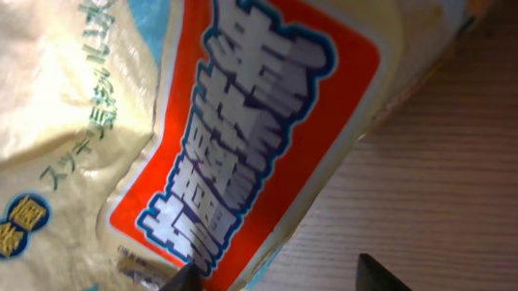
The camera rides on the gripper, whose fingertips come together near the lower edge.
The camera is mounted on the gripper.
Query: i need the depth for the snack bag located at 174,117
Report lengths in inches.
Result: 4 in from the camera.
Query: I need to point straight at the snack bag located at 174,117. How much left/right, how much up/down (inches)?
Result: I'd say 1 in to the left and 2 in up.
